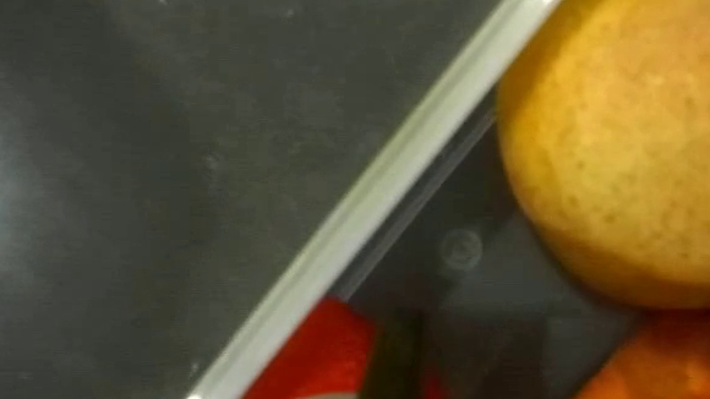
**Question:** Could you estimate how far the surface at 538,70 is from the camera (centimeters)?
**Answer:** Looks like 14.1 centimeters.

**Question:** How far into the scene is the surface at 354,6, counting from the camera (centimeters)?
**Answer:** Around 19.1 centimeters.

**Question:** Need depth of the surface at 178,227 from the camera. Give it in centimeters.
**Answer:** I'd estimate 20.0 centimeters.

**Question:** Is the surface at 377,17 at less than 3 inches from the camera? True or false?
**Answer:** False.

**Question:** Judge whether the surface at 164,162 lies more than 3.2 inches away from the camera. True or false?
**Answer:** True.

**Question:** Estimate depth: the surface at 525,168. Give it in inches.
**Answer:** Estimated at 5.6 inches.

